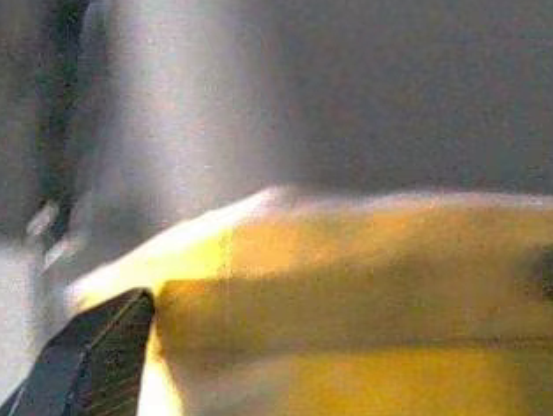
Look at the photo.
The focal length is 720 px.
the point at (390, 219) camera depth ... 4.2 inches
the point at (434, 397) distance to camera ... 4.0 inches
viewer distance to the point at (472, 325) ... 4.1 inches
measured depth of the point at (365, 339) ... 4.1 inches
the point at (511, 411) observed depth ... 3.9 inches
camera depth of the point at (328, 235) ... 4.1 inches
